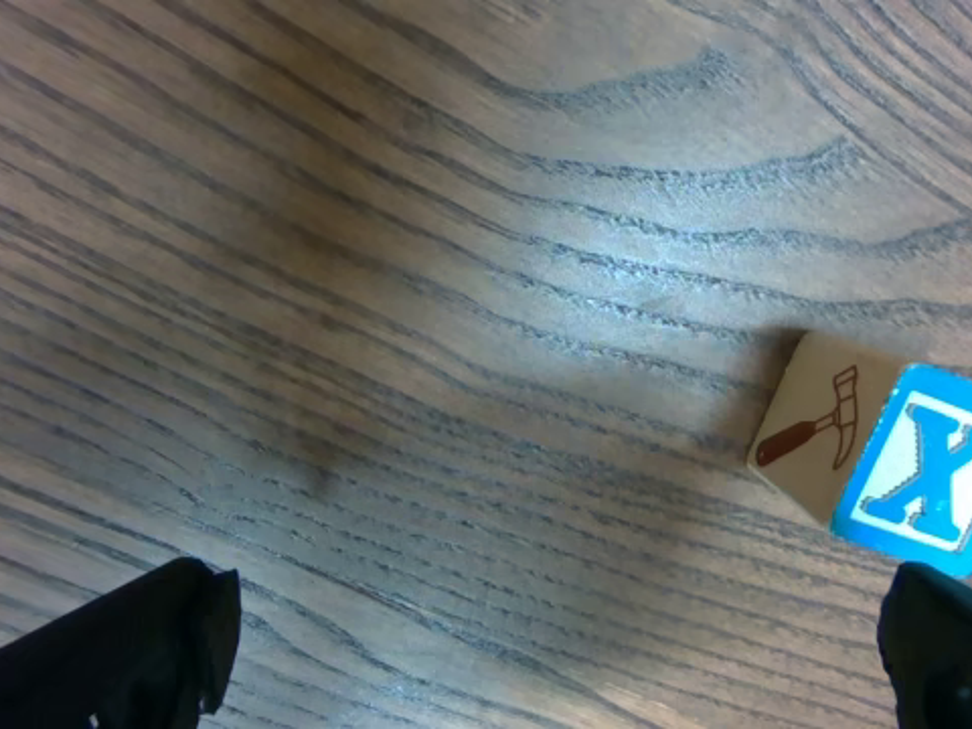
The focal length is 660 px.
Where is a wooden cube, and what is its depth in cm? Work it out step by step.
Pixel: (894, 446)
Endpoints: (859, 541), (928, 368)
Apparent size = √((928 - 859)² + (541 - 368)²) = 186 px
Actual size ≈ 3.0 cm
Depth = focal length × actual size / apparent size = 660 × 3.0 / 186 = 10.6 cm
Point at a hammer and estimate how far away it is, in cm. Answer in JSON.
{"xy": [786, 442], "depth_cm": 12.4}
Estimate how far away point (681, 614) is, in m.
0.142
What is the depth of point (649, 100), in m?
0.119
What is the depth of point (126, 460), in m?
0.120
